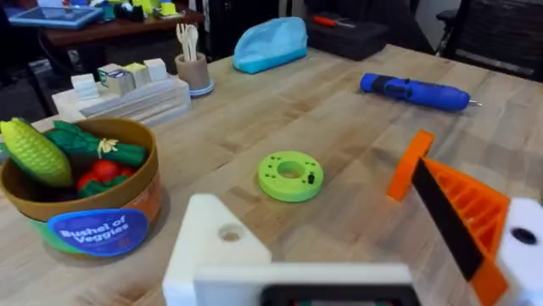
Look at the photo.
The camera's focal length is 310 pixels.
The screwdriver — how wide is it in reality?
4.4 centimeters
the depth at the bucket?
26.2 centimeters
